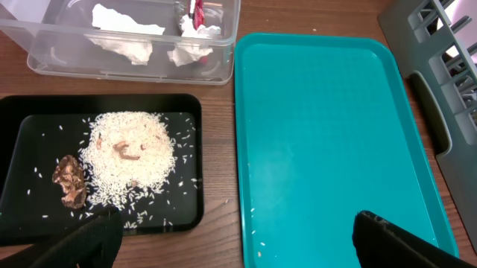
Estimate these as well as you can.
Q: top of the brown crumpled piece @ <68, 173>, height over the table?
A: 0.029 m
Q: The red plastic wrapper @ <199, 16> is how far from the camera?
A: 0.398 m
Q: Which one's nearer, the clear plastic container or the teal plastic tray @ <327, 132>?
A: the clear plastic container
